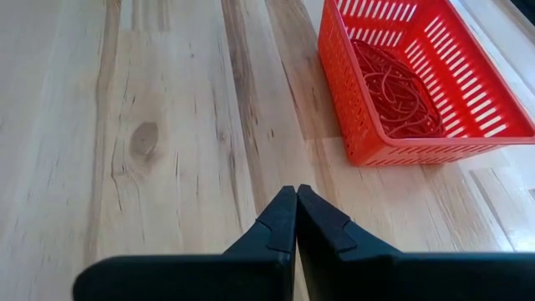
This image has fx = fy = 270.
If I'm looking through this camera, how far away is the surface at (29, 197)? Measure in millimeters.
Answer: I'd say 149 millimeters.
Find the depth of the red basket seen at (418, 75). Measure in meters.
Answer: Depth: 0.251 meters.
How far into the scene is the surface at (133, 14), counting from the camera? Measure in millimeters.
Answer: 233 millimeters from the camera.
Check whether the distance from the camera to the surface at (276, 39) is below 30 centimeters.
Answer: yes
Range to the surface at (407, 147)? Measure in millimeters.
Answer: That's 158 millimeters.
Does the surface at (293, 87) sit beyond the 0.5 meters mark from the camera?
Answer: no
